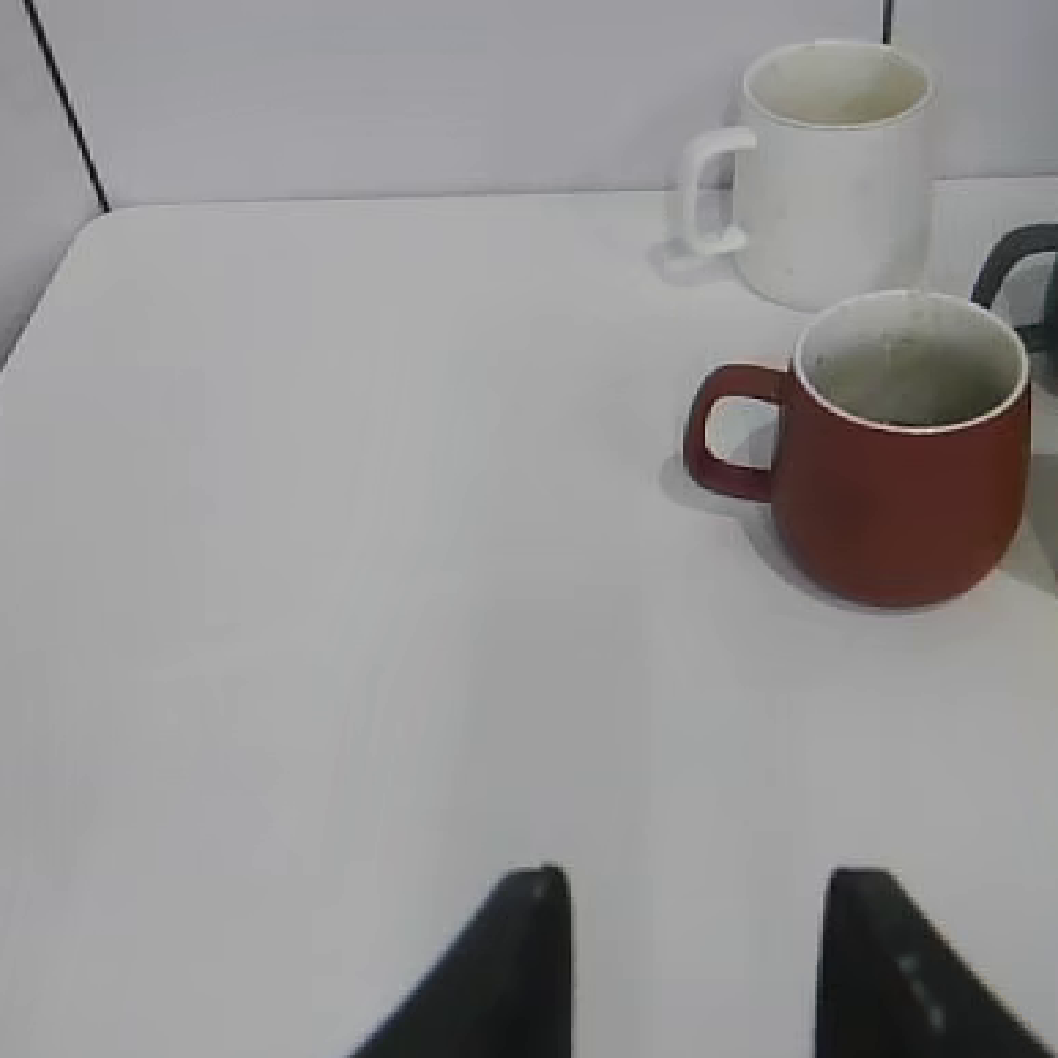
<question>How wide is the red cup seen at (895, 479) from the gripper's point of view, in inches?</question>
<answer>To fit around the red cup seen at (895, 479), the fingers should spread 4.8 inches.</answer>
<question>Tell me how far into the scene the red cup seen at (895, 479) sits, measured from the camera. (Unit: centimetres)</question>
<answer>Seen from the camera, the red cup seen at (895, 479) lies at a depth of 42.8 centimetres.</answer>
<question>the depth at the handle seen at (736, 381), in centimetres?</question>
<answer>In camera coordinates, the handle seen at (736, 381) has a depth of 46.8 centimetres.</answer>
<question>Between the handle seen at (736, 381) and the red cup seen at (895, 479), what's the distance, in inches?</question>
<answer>Taking depth into account, the handle seen at (736, 381) and the red cup seen at (895, 479) are 2.9 inches apart.</answer>
